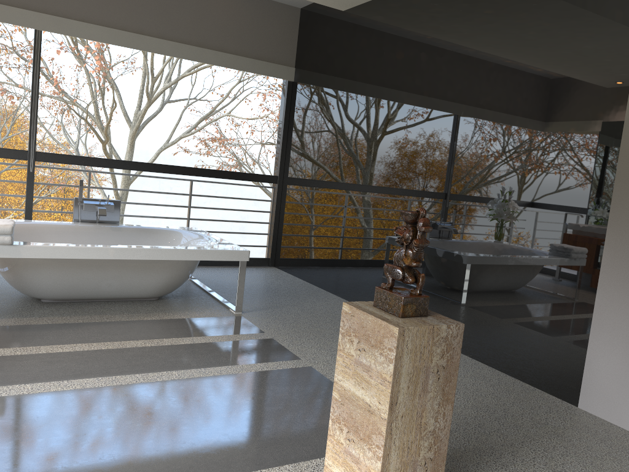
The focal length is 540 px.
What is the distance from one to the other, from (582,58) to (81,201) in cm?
409

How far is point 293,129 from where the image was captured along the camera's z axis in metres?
6.23

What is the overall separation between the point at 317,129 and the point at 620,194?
11.0ft

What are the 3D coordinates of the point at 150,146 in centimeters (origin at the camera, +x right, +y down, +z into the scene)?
(-219, -112, 726)

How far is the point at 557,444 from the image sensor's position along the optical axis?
2589mm

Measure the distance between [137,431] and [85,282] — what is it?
6.45 ft

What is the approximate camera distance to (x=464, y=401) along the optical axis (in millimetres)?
2993

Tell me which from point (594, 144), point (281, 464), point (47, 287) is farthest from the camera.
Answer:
point (47, 287)

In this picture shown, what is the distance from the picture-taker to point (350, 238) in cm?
514

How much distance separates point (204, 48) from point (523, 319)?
419cm

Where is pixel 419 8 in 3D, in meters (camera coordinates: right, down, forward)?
(0.85, -1.80, 4.41)

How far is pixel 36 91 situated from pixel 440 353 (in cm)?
470

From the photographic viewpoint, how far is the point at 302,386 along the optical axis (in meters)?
2.96

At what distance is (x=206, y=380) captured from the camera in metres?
2.90

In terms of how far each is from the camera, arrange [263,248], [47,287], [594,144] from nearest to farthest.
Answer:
1. [594,144]
2. [47,287]
3. [263,248]

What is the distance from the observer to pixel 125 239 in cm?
486

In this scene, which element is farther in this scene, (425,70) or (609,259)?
(425,70)

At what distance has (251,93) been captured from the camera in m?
19.0

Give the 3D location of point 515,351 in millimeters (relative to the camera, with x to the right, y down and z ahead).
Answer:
(1278, 769, 3472)

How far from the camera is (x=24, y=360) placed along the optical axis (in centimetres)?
291

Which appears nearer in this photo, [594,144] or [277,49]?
[594,144]

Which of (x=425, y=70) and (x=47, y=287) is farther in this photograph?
(x=425, y=70)

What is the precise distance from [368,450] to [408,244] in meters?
0.71
